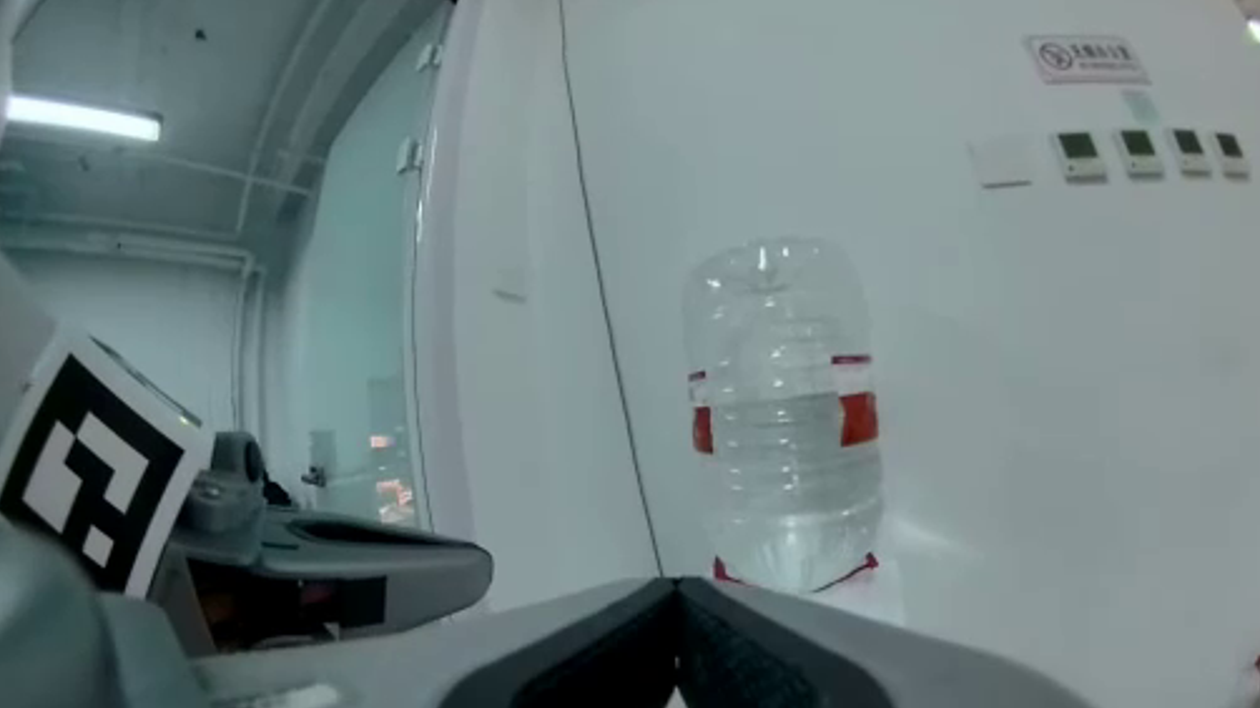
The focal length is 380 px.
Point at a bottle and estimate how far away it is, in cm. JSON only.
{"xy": [774, 317], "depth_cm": 42.1}
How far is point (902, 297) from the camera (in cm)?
55.5
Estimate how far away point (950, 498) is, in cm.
52.2
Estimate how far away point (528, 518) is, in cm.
81.7
